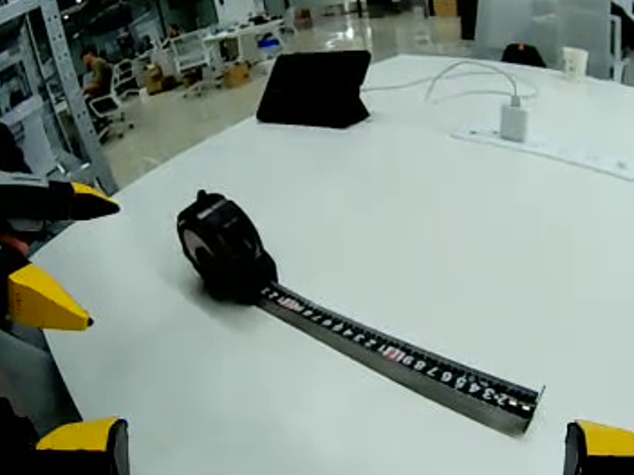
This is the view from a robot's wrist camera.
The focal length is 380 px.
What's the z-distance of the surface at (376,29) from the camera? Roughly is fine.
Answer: 439 centimeters
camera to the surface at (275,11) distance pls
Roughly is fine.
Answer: 486 centimeters
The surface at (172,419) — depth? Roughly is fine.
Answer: 24 centimeters
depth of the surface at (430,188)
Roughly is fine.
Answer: 42 centimeters
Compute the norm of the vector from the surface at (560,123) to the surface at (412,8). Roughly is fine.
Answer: 523 centimeters
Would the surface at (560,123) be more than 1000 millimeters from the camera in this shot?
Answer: no
